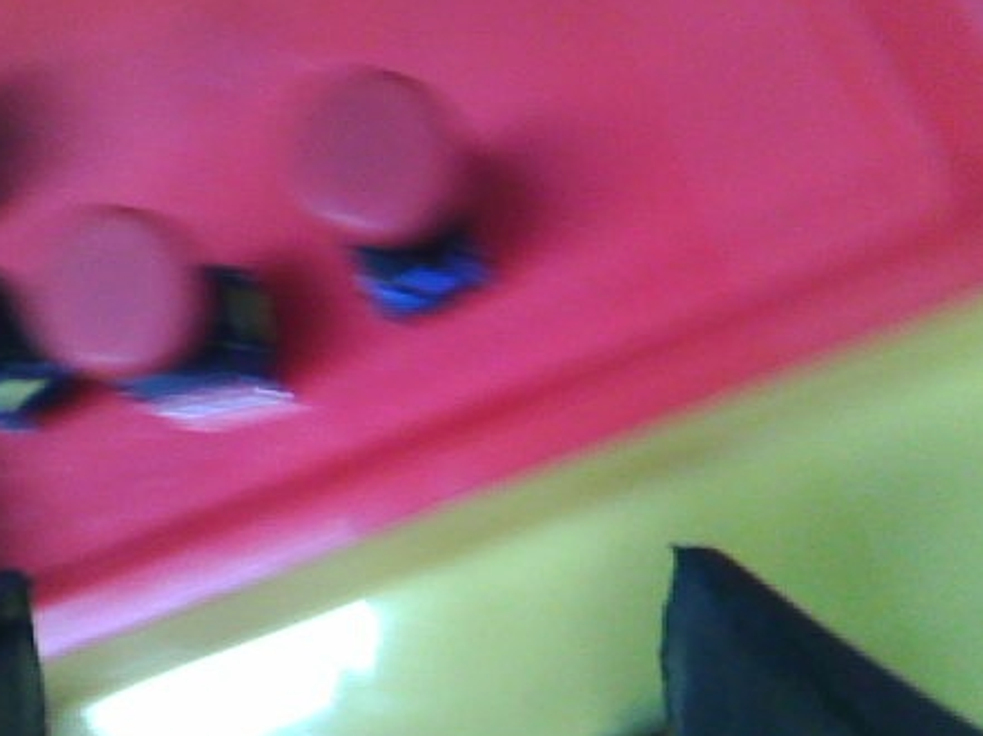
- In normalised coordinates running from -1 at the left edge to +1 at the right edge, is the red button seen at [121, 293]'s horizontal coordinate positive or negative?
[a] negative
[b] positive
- a
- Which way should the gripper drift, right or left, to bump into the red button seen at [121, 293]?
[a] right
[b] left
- b
